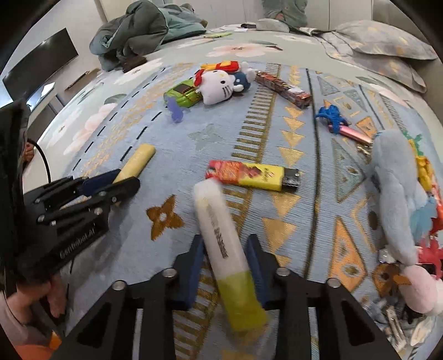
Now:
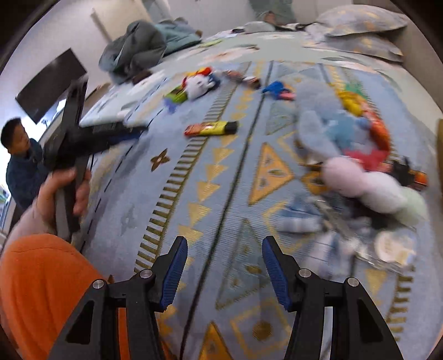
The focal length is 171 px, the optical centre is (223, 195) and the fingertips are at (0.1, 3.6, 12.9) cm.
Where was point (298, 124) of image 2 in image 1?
[381, 198]
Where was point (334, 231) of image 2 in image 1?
[391, 335]
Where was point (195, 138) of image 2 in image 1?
[227, 188]
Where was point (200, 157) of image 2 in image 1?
[246, 232]
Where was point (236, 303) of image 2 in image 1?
out of view
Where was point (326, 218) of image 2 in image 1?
[389, 325]
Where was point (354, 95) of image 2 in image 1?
[426, 161]
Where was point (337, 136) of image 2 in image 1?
[417, 229]
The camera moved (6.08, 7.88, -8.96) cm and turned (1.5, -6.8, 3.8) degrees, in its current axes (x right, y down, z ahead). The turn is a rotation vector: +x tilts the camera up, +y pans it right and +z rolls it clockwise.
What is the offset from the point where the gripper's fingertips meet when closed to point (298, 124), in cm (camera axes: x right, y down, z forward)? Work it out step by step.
Match in image 1: (381, 198)
Lens distortion: too large to triangulate
Depth ≈ 16.4 cm
Right of the camera ≈ 8.3 cm
Down from the camera ≈ -7.8 cm
Offset = (right, down, depth) - fingertips = (8.3, -7.8, 16.4) - (0.1, 3.6, 12.9) = (8.2, -11.4, 3.5) cm
Between the fingers? no
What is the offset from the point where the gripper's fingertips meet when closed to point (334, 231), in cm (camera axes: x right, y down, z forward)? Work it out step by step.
Match in image 1: (391, 335)
Lens distortion: too large to triangulate
Depth ≈ 11.5 cm
Right of the camera ≈ 9.0 cm
Down from the camera ≈ 2.8 cm
Offset = (right, down, depth) - fingertips = (9.0, 2.8, 11.5) - (0.1, 3.6, 12.9) = (8.9, -0.8, -1.4) cm
Between the fingers? no
